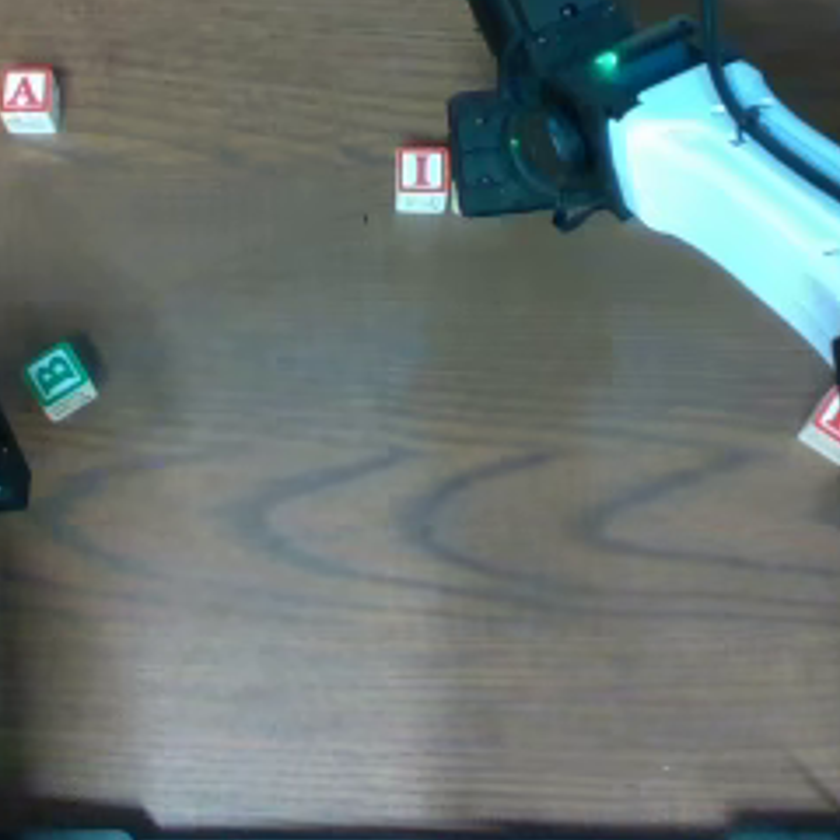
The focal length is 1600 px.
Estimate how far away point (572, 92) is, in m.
0.663
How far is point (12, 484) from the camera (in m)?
0.714
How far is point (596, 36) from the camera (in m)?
0.721
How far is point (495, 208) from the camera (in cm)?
83.7
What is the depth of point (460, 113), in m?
0.837
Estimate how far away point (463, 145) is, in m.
0.836
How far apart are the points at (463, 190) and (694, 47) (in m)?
0.203
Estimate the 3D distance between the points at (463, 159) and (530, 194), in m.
0.039
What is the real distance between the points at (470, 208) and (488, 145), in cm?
3.4
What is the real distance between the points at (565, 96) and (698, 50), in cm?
5.8
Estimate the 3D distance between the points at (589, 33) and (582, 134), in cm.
7.3
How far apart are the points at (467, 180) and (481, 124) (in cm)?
3.0
